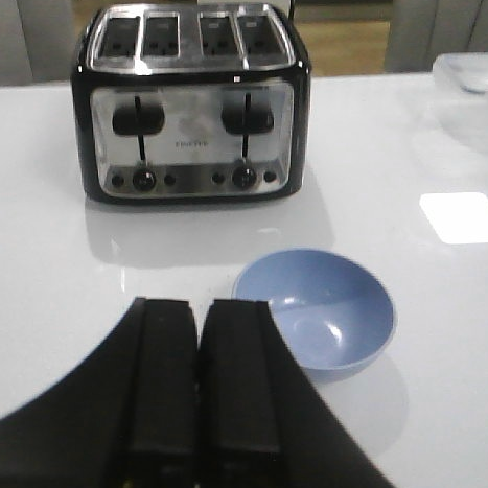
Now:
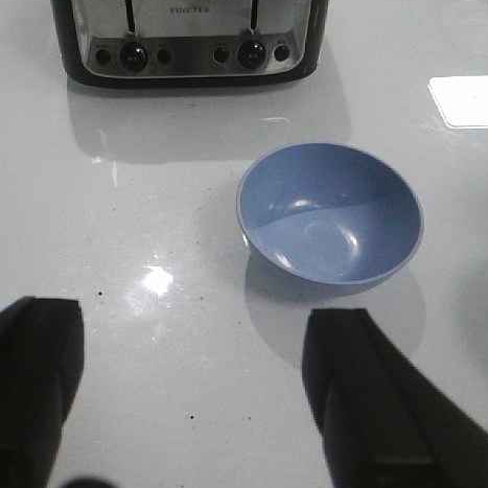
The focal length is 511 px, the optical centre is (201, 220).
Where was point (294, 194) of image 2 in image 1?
[283, 293]
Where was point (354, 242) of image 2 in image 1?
[338, 335]
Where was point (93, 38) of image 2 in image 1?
[110, 166]
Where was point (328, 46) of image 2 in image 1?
[311, 171]
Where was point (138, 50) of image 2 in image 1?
[148, 175]
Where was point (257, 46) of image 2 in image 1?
[248, 171]
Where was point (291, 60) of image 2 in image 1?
[277, 181]
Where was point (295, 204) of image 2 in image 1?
[284, 301]
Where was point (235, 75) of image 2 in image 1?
[230, 194]
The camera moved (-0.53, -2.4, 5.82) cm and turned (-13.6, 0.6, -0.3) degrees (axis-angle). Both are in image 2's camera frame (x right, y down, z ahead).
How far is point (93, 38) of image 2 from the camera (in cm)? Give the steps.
Match in image 1: (110, 166)
Lens distortion: small
Corrected for the turn = (110, 166) rotated by (13.6, -0.6, 0.3) degrees = (100, 37)
Disparity in x = 100 − 93 = 7 px, too small to triangulate
Depth by eye ≈ 48.6 cm
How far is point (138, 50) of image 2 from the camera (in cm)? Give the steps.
Match in image 1: (148, 175)
Lens distortion: small
Corrected for the turn = (148, 175) rotated by (13.6, -0.6, 0.3) degrees = (140, 47)
Disparity in y = 47 − 50 = -3 px, too small to triangulate
Depth by eye ≈ 49.1 cm
